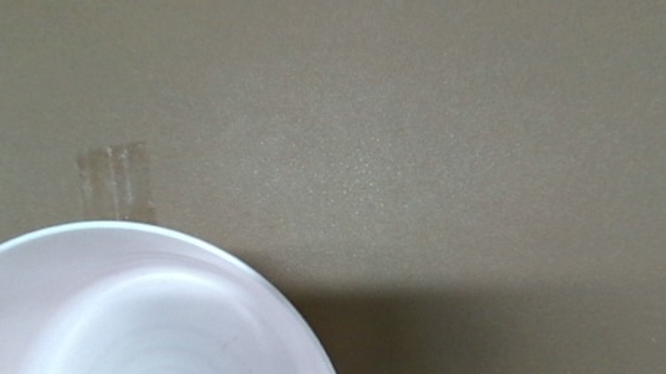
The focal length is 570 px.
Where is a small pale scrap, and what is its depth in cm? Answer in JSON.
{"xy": [114, 171], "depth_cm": 18.0}
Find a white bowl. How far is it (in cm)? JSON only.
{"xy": [84, 360], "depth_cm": 17.7}
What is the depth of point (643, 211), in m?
0.180
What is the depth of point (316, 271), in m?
0.179
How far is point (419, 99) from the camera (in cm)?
18.0
